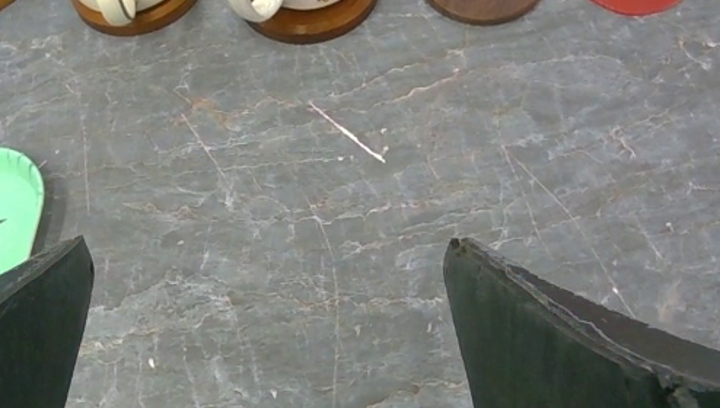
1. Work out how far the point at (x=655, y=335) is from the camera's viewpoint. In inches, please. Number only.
3.7
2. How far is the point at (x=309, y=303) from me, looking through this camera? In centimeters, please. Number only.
36.6
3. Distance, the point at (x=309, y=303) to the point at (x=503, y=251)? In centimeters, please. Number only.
11.6
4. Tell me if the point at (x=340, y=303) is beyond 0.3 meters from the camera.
Yes
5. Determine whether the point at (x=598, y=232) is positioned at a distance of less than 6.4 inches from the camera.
No
